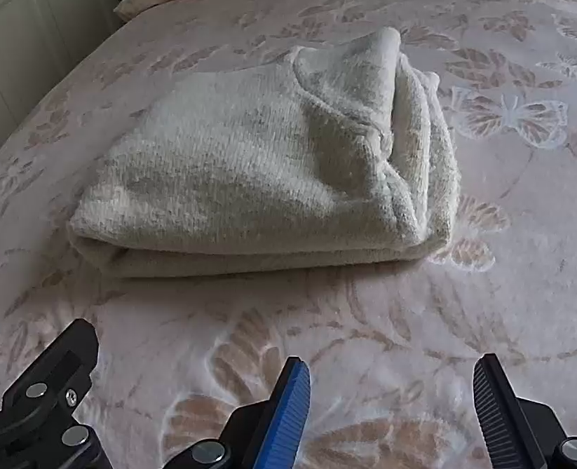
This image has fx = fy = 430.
Which lies at a shorter distance from the camera: the spot at (x=62, y=350) or the spot at (x=181, y=254)?
the spot at (x=62, y=350)
The spot at (x=157, y=162) and the spot at (x=449, y=293): which one is nearer to the camera?
the spot at (x=449, y=293)
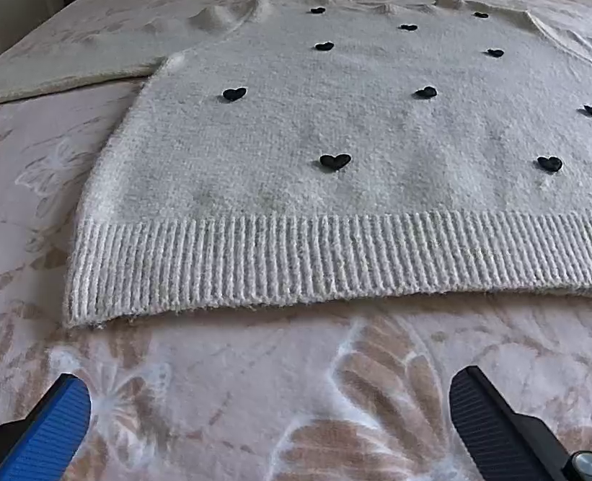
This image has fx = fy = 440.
Which lies at a shorter distance from the camera: the spot at (x=518, y=200) or the spot at (x=301, y=309)?
the spot at (x=301, y=309)
The spot at (x=54, y=414) and the spot at (x=392, y=244): which one is nearer to the camera?
the spot at (x=54, y=414)
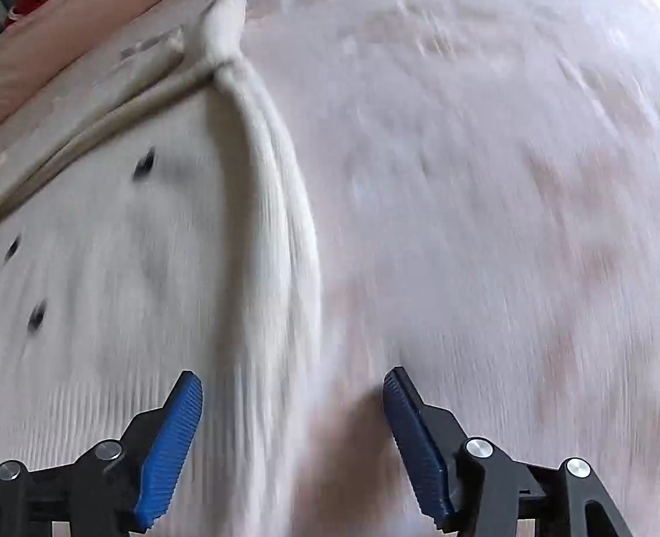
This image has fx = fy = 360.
Which lies at a shorter distance from the camera: the spot at (x=211, y=323) or the spot at (x=144, y=173)?
the spot at (x=211, y=323)
The spot at (x=414, y=519) and the spot at (x=518, y=245): which one is nearer to the camera?
the spot at (x=414, y=519)
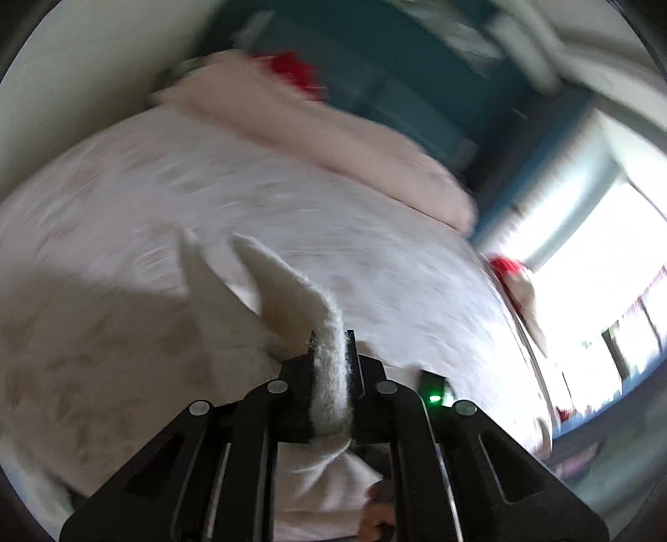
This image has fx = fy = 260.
Which lies at a shorter distance from the camera: the spot at (x=464, y=203) or the spot at (x=486, y=282)?
the spot at (x=486, y=282)
The spot at (x=330, y=242) and the spot at (x=417, y=346): which one is nearer to the camera?
the spot at (x=417, y=346)
